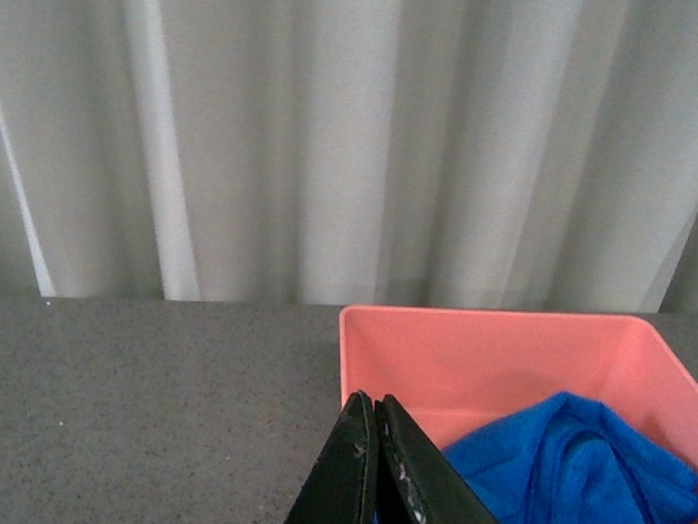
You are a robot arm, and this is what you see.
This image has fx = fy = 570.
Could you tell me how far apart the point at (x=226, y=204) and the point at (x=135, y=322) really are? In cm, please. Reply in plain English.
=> Somewhere around 16.2 centimetres.
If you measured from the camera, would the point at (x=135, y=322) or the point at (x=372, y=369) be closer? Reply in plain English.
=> The point at (x=372, y=369), by the look of it.
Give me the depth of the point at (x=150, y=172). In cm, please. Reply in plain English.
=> Estimated at 57.6 centimetres.
